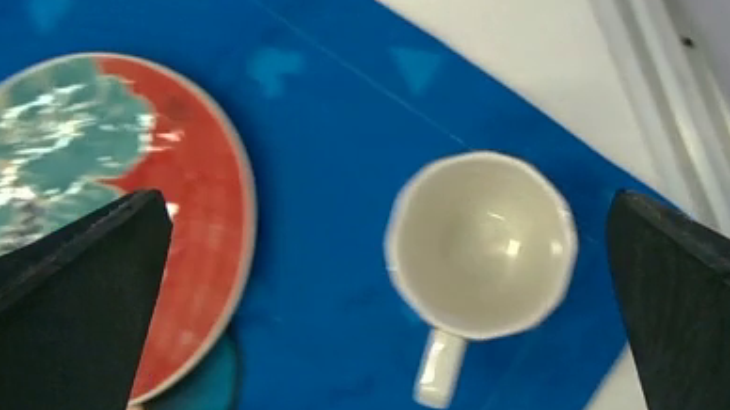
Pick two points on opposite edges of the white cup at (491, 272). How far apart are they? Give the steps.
Actual size ~ 8.0 cm
Endpoints: (400, 292), (575, 255)
Apparent size = sqrt((575 - 400)**2 + (292 - 255)**2) = 179 px
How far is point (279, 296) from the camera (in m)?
0.442
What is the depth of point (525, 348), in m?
0.421
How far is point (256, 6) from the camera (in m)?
0.488
